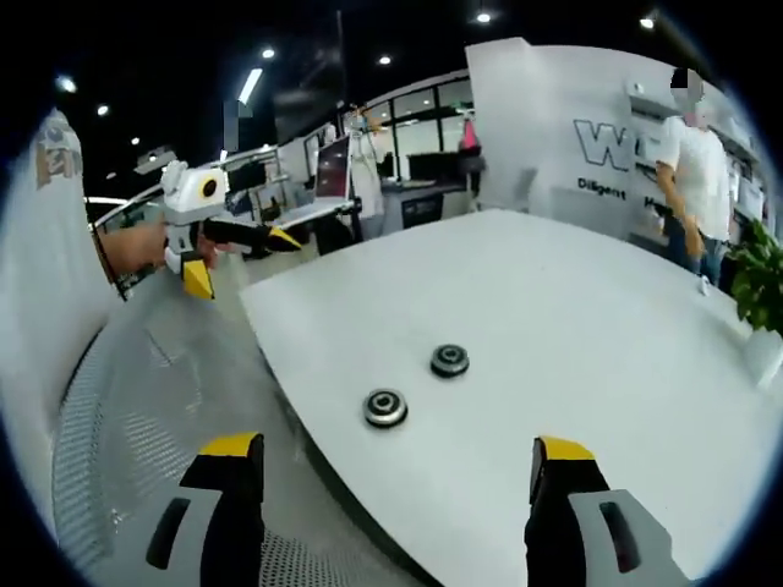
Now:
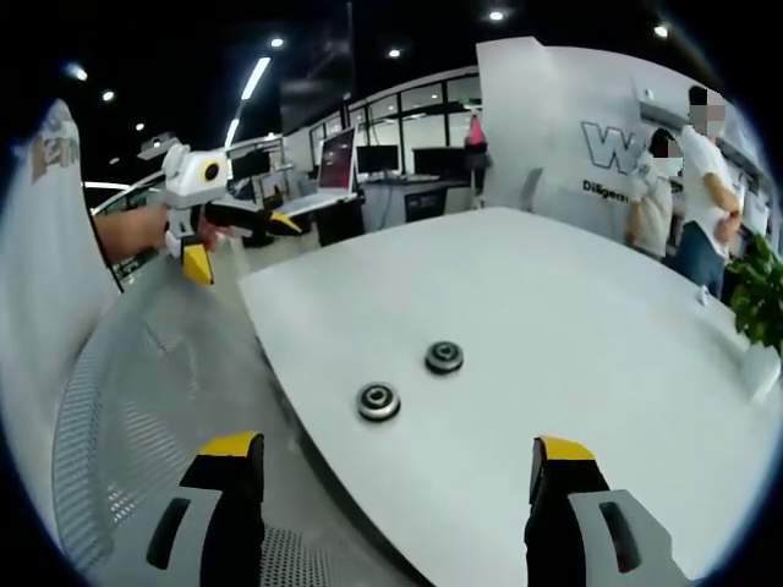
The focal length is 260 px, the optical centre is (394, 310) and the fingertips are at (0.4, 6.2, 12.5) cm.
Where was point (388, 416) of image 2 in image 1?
[395, 422]
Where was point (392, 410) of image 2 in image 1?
[399, 416]
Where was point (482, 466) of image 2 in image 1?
[491, 469]
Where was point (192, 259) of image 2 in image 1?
[192, 275]
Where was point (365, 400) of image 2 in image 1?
[371, 406]
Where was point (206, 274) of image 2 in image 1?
[206, 289]
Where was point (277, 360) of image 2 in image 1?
[280, 370]
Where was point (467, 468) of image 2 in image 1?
[477, 472]
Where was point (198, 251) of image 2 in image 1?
[198, 266]
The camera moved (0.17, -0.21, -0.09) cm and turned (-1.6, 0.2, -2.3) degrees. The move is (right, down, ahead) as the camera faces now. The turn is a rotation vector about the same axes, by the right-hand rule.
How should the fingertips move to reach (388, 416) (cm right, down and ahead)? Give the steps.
In image 1: (395, 422)
Lens distortion: small
With the camera's turn undone = (395, 422) rotated by (1.6, -0.2, 2.3) degrees = (390, 413)
Shift in y = 413 − 416 = -3 px, too small to triangulate
Depth by eye ≈ 22.9 cm
Right of the camera ≈ -0.6 cm
Down from the camera ≈ 9.9 cm
From the fingertips = (right, down, depth) − fingertips = (-0.6, 9.9, 22.9) − (0.4, 6.2, 12.5) = (-1.0, 3.7, 10.4) cm
Is that point where the fingertips would close? no
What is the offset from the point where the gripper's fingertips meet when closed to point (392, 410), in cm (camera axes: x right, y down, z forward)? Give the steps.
In image 1: (399, 416)
Lens distortion: small
With the camera's turn undone = (399, 416) rotated by (1.6, -0.2, 2.3) degrees = (394, 408)
Shift in x = 394 − 392 = 2 px, too small to triangulate
Depth by eye ≈ 23.1 cm
Right of the camera ≈ -0.3 cm
Down from the camera ≈ 9.3 cm
From the fingertips = (right, down, depth) − fingertips = (-0.3, 9.3, 23.1) − (0.4, 6.2, 12.5) = (-0.7, 3.1, 10.6) cm
Is that point where the fingertips would close? no
